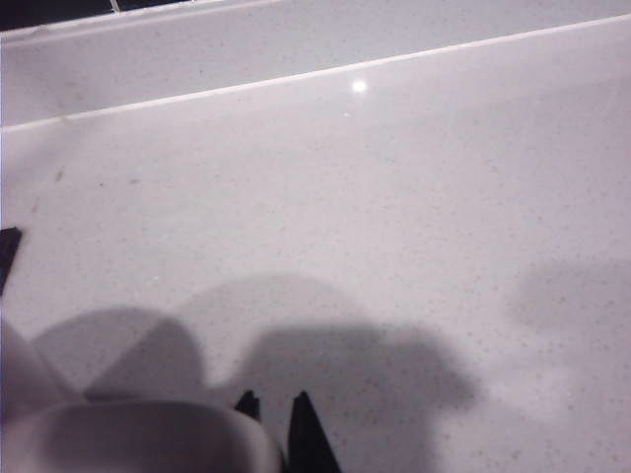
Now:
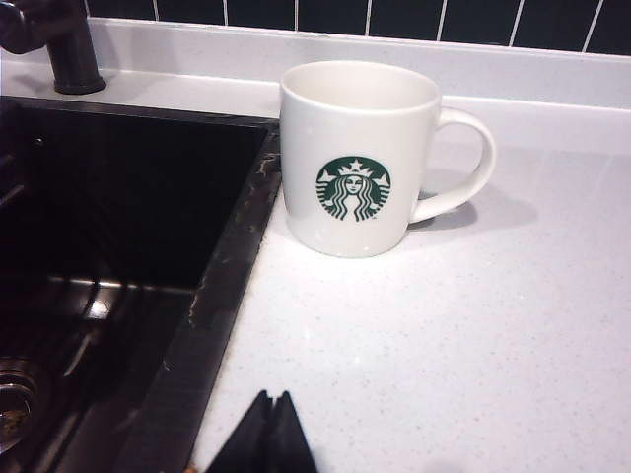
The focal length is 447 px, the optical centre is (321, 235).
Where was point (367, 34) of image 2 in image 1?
[117, 10]
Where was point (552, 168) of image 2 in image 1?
[478, 212]
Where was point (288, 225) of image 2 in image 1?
out of view
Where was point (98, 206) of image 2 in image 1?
out of view
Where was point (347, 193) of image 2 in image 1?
out of view
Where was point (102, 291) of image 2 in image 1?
out of view
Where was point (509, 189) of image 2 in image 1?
[417, 311]
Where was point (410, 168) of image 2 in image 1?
out of view
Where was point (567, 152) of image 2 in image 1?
[491, 158]
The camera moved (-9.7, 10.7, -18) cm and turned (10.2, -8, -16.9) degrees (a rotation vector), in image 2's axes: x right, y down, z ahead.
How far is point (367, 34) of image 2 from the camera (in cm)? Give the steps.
Match in image 1: (117, 10)
Lens distortion: small
With the camera's turn undone = (117, 10) rotated by (-10.2, 8, 16.9) degrees = (253, 74)
Disparity in x = 253 - 367 = -114 px
Pixels from centre = 253 - 321 = -68 px
Depth = (focal length * move right - pixels from centre * move ahead) / disparity = (447 * (-9.7) - (-68) * (-18)) / (-114) = (-4335.9 - 1224) / (-114) = -5559.9 / (-114) = 48.8 cm
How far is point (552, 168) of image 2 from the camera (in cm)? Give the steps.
Match in image 1: (478, 212)
Lens distortion: small
With the camera's turn undone = (478, 212) rotated by (-10.2, 8, 16.9) degrees = (543, 352)
Disparity in y = 352 - 168 = 184 px
Pixels from centre = 352 - 235 = 117 px
Depth = (focal length * move down - pixels from centre * move ahead) / disparity = (447 * 10.7 - 117 * (-18)) / 184 = (4782.9 - (-2106)) / 184 = 6888.9 / 184 = 37.4 cm
